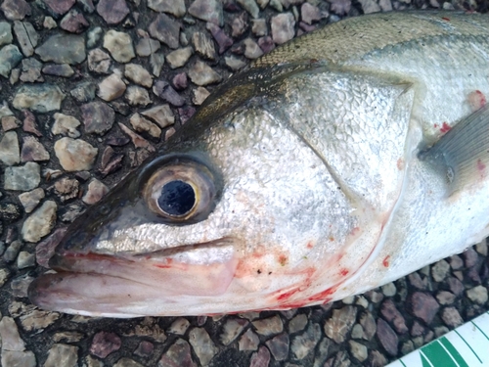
Prompt: Before I do anything, I need to know how wide the pebble at pixel column 38, row 97 is.
Response: The pebble at pixel column 38, row 97: about 9 mm.

Prompt: The pebble at pixel column 38, row 97 length?
Response: I'd say 16 mm.

